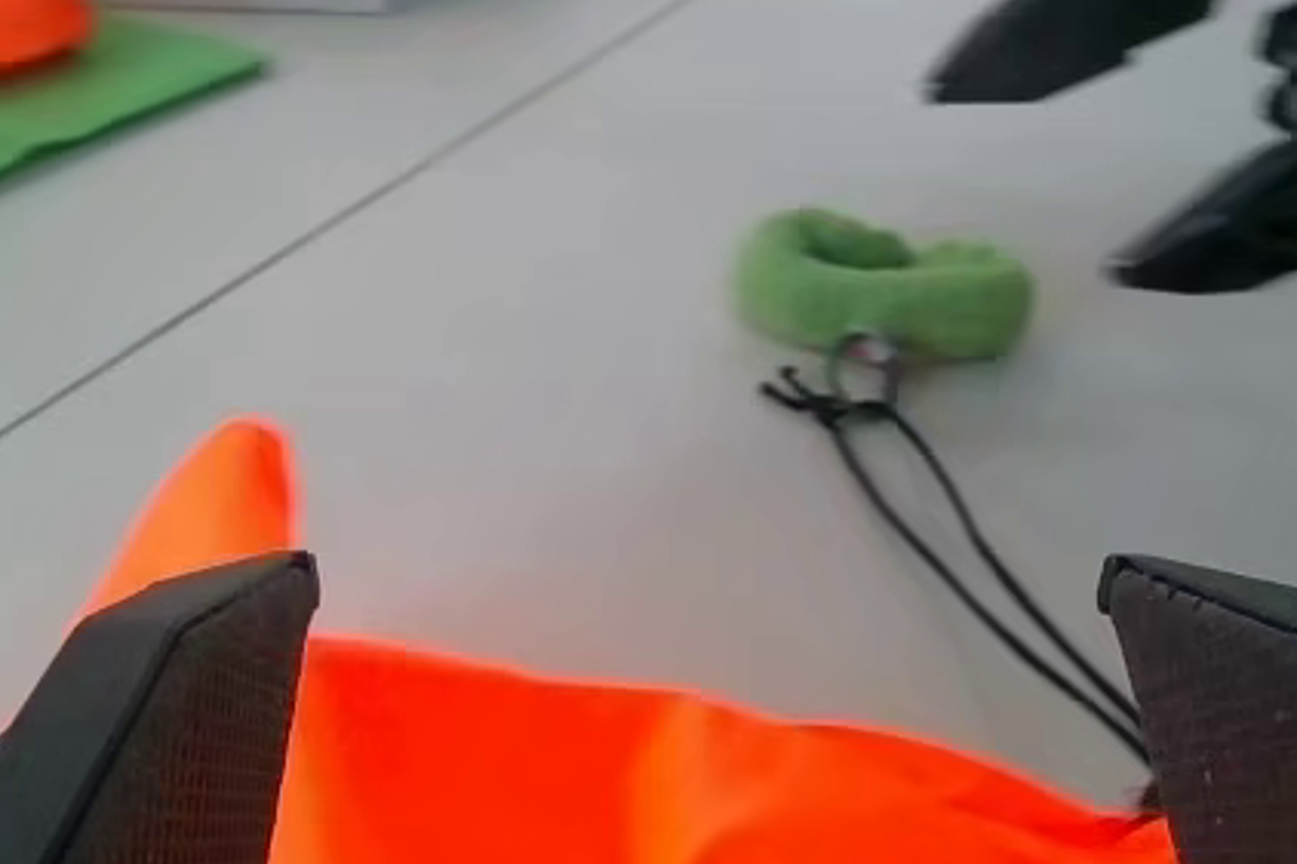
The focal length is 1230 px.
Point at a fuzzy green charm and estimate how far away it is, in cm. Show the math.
Pixel: (825, 275)
Edges: (738, 263), (1024, 322)
Size in pixels = sqrt((1024 - 738)^2 + (322 - 263)^2) = 292 px
Real size: about 7.4 cm
Distance = focal length * real size / size in pixels = 1230 * 7.4 / 292 = 31.2 cm
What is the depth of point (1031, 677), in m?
0.222
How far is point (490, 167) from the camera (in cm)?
39.3
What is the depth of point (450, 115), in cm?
42.8
